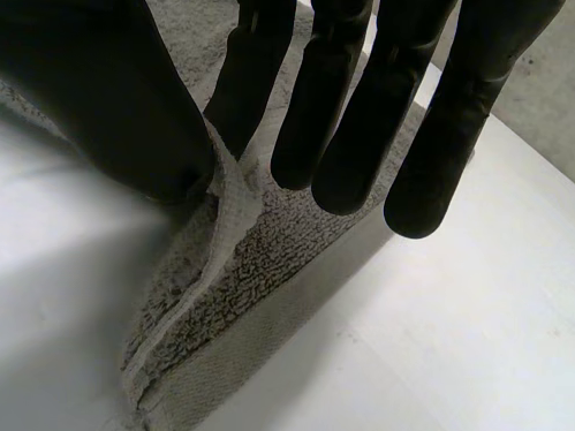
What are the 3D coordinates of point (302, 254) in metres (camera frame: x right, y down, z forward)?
(0.007, 0.017, 0.205)

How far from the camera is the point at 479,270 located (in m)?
0.286

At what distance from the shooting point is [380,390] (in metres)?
0.177

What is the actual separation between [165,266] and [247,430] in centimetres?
6.2

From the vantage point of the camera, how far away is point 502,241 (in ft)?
1.100

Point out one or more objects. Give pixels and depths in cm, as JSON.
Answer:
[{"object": "towel", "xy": [246, 264], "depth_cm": 18.3}, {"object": "table", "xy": [486, 355], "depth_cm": 22.7}]

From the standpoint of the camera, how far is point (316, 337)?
0.178 metres

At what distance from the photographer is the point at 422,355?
0.203m

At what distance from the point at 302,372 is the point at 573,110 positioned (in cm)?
58.4

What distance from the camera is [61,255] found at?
14.6 centimetres

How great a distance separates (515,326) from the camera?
261 millimetres

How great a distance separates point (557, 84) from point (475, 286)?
0.447 meters

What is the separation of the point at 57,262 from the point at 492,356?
8.08 inches

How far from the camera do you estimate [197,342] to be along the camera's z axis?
149 mm

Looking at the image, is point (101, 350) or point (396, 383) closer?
point (101, 350)

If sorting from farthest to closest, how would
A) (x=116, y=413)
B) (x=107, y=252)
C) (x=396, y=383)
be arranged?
(x=396, y=383), (x=107, y=252), (x=116, y=413)

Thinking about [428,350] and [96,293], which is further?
[428,350]

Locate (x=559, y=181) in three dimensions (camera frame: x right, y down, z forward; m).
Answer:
(0.335, -0.042, 0.566)
